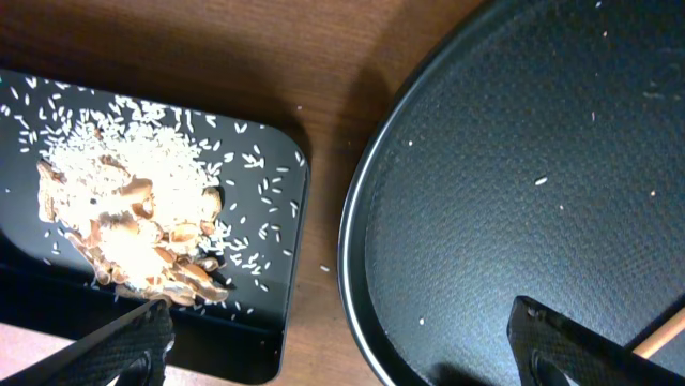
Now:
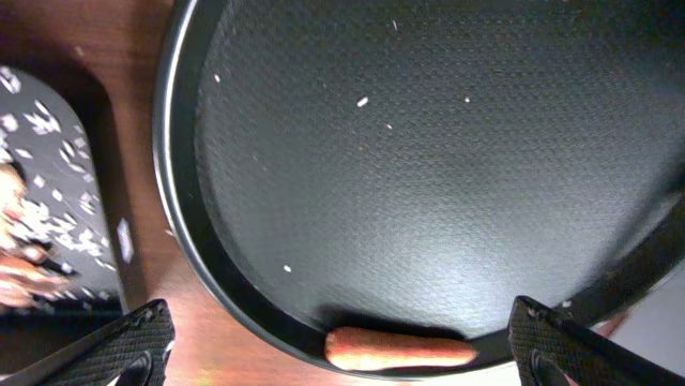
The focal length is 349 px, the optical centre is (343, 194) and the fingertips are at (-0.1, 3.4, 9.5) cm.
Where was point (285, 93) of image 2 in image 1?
[466, 163]
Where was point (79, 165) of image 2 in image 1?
[269, 199]
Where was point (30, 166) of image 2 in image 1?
[230, 193]
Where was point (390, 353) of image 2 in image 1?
out of view
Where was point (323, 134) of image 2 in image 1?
[494, 204]
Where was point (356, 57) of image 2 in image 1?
[546, 140]
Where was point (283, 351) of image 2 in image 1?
out of view
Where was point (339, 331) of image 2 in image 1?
out of view
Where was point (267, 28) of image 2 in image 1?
[467, 106]
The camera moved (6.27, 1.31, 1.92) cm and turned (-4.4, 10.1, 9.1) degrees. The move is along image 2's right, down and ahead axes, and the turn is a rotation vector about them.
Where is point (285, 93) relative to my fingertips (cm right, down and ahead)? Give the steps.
In image 1: (466, 163)
Lens distortion: small
Corrected for the turn = (466, 163) rotated by (4.4, -10.1, -9.1) degrees = (393, 124)
Disparity in x = 393 - 285 = 108 px
Pixels from centre = 393 - 343 = 50 px
Depth = (focal length * move right - pixels from centre * move ahead) / disparity = (349 * 6.27 - 50 * 1.92) / 108 = (2188.23 - 96) / 108 = 2092.23 / 108 = 19.4 cm
Right of the camera = (x - centre x) * depth / focal length = (285 - 343) * 19.4 / 349 = -3.2 cm
Down from the camera = (y - centre y) * depth / focal length = (93 - 194) * 19.4 / 349 = -5.6 cm
From the fingertips = (right, down, depth) - fingertips = (-3.2, -5.6, 19.4) - (-0.1, 3.4, 9.5) = (-3.1, -9.0, 9.9) cm
Is that point where the fingertips would close? no
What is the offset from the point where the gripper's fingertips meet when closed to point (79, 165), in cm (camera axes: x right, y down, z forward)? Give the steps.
In image 1: (269, 199)
Lens distortion: small
Corrected for the turn = (269, 199) rotated by (4.4, -10.1, -9.1) degrees = (201, 189)
Disparity in x = 201 - 79 = 122 px
Pixels from centre = 201 - 343 = -142 px
Depth = (focal length * move right - pixels from centre * move ahead) / disparity = (349 * 6.27 - (-142) * 1.92) / 122 = (2188.23 - (-272.64)) / 122 = 2460.87 / 122 = 20.2 cm
Right of the camera: about -15.5 cm
Down from the camera: about -1.7 cm
From the fingertips = (right, down, depth) - fingertips = (-15.5, -1.7, 20.2) - (-0.1, 3.4, 9.5) = (-15.4, -5.1, 10.7) cm
Is that point where the fingertips would close? no
